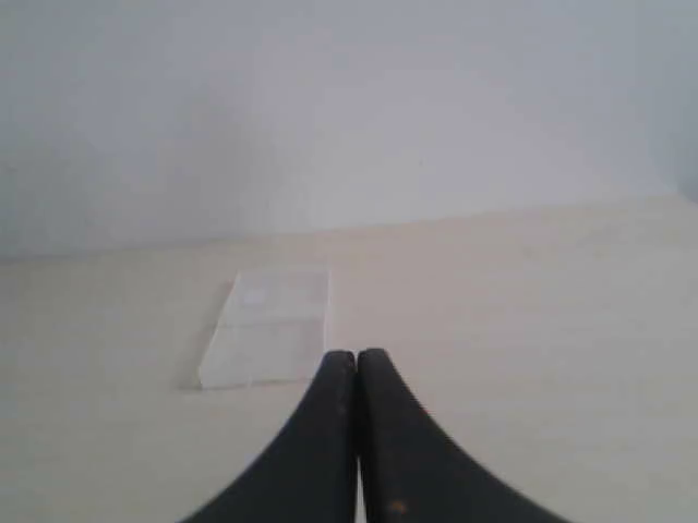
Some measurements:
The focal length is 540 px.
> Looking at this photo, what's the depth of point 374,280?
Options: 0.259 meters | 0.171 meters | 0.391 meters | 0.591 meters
0.591 meters
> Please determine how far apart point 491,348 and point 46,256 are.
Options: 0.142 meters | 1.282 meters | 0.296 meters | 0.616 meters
0.616 meters
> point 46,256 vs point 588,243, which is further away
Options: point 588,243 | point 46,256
point 46,256
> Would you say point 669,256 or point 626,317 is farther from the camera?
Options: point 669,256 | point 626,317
point 669,256
